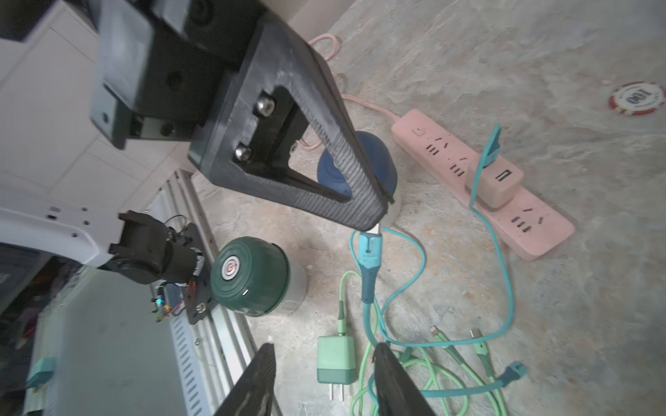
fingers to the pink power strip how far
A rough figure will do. 25 cm
